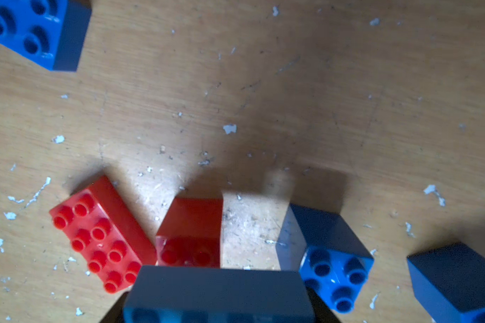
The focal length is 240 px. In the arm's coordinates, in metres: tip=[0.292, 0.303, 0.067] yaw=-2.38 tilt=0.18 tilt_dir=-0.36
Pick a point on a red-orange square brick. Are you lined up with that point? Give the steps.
Red-orange square brick: at (189, 235)
Where the gripper would land: (210, 303)
Gap right in the image: about -0.012 m
Gap up in the image: about 0.015 m
Image right, in the arm's axes = (cos(yaw), sin(yaw)) = (cos(-2.38), sin(-2.38)) = (-0.724, -0.690)
Image up, in the arm's axes = (-sin(yaw), cos(yaw)) = (0.690, -0.724)
Move = gap right * image right + gap up * image up = -0.012 * (-0.724, -0.690) + 0.015 * (0.690, -0.724) = (0.019, -0.003) m
Goal = tip + move = (0.292, 0.303) + (0.019, -0.003) = (0.311, 0.300) m
Length of the move = sqrt(0.019^2 + (-0.003)^2) = 0.019 m
Lined up (within 0.02 m)? 0.019 < 0.02, so yes
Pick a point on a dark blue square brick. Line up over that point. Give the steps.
Dark blue square brick: at (331, 261)
Where the gripper would land: (210, 303)
Gap right in the image: about 0.053 m
Gap up in the image: about 0.008 m
Image right, in the arm's axes = (cos(yaw), sin(yaw)) = (cos(-2.38), sin(-2.38)) = (-0.724, -0.690)
Image up, in the arm's axes = (-sin(yaw), cos(yaw)) = (0.690, -0.724)
Move = gap right * image right + gap up * image up = 0.053 * (-0.724, -0.690) + 0.008 * (0.690, -0.724) = (-0.033, -0.042) m
Goal = tip + move = (0.292, 0.303) + (-0.033, -0.042) = (0.259, 0.261) m
Length of the move = sqrt((-0.033)^2 + (-0.042)^2) = 0.053 m
Lined up already (within 0.02 m)? 0.053 >= 0.02, so no
